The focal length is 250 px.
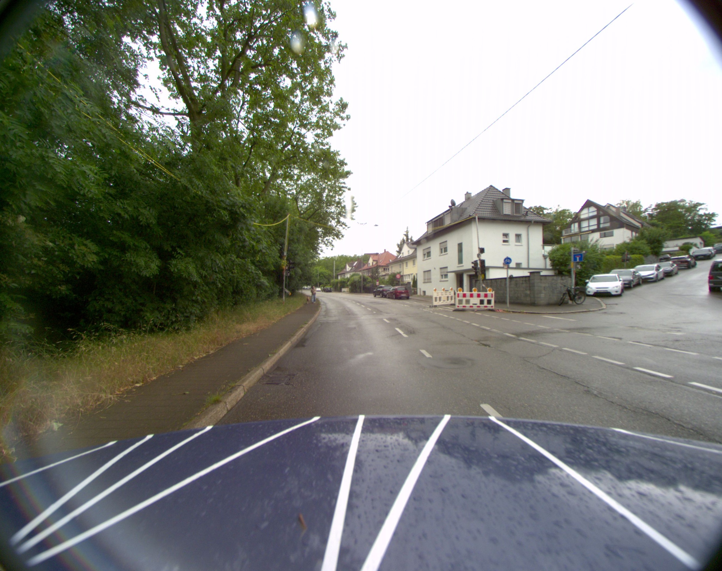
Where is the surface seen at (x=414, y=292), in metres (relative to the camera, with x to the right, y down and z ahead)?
(7.09, 0.60, 34.74)

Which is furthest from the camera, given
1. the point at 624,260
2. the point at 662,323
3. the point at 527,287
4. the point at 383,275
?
the point at 383,275

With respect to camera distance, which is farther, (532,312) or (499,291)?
(499,291)

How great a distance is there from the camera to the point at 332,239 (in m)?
25.8

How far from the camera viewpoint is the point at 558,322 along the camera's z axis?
10126 mm

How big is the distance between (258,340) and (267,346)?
98 cm

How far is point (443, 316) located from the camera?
503 inches

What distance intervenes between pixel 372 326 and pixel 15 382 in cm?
859

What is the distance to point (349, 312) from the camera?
16.0 meters

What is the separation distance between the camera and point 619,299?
16.4 m

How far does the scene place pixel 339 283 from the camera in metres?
72.7

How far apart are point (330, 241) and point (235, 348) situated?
20336 mm

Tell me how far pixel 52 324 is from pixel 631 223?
7616cm

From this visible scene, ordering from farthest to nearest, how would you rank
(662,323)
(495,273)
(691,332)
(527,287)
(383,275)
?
(383,275)
(495,273)
(527,287)
(662,323)
(691,332)

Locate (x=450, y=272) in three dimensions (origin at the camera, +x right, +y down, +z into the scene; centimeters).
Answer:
(899, -164, 2591)

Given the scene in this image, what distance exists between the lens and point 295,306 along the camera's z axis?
15738 mm

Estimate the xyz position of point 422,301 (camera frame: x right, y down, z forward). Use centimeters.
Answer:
(569, 127, 2416)

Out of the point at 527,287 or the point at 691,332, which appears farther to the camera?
the point at 527,287

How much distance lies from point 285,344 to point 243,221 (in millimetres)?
3351

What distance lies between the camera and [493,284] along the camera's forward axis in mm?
17949

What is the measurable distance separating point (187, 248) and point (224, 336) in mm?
2299

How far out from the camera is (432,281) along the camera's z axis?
3172 centimetres

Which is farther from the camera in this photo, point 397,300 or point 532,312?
point 397,300
